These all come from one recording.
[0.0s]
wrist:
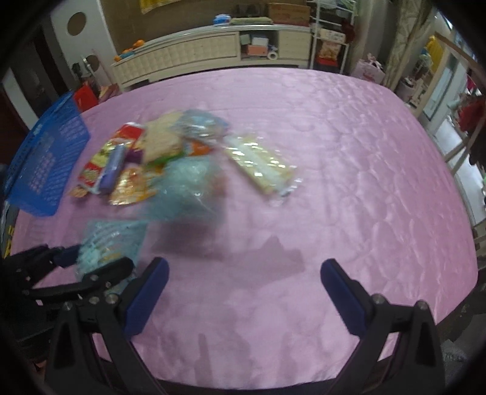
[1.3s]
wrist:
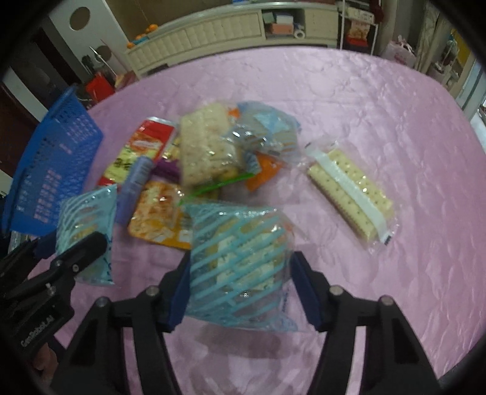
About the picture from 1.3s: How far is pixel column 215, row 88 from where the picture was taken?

Roughly 224 millimetres from the viewpoint.

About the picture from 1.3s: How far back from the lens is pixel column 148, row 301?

61 millimetres, roughly.

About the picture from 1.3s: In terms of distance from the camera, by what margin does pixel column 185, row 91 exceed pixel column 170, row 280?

Looks like 161 millimetres.

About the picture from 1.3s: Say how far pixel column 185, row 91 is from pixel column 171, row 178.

That's roughly 167 millimetres.

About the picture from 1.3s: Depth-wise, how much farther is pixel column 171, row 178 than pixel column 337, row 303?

Pixel column 171, row 178 is 111 millimetres farther back.

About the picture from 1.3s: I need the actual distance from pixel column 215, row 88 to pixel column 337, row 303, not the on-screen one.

I get 275 millimetres.

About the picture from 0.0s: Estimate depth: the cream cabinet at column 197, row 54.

Roughly 1061 millimetres.

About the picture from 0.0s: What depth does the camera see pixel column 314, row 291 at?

Roughly 150 millimetres.

